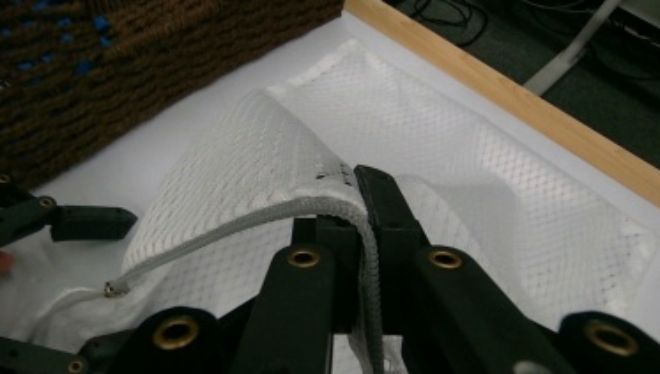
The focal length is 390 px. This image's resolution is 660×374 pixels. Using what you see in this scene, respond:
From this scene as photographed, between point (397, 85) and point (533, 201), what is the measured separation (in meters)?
0.139

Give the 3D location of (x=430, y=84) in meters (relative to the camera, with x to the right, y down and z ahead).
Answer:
(0.088, -0.090, 0.340)

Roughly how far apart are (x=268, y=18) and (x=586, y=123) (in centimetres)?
141.4

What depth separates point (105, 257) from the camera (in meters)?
0.226

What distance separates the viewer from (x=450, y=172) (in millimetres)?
286

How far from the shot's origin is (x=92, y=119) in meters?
0.238

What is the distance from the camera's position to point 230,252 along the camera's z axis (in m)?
0.233

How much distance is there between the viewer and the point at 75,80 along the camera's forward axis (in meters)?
0.213

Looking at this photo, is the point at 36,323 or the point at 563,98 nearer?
the point at 36,323

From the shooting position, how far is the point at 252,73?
319mm

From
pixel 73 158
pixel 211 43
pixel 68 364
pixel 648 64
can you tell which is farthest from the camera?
pixel 648 64

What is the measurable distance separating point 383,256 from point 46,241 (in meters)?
0.234

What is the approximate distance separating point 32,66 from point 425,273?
223mm

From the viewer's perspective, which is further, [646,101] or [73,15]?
[646,101]

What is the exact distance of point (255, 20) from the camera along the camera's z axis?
0.292m

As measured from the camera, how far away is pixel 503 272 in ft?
0.817

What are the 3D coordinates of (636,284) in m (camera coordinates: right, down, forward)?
(0.200, 0.064, 0.256)

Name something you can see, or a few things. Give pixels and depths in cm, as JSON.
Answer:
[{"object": "grey zipper tape", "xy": [372, 279], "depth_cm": 8.0}]
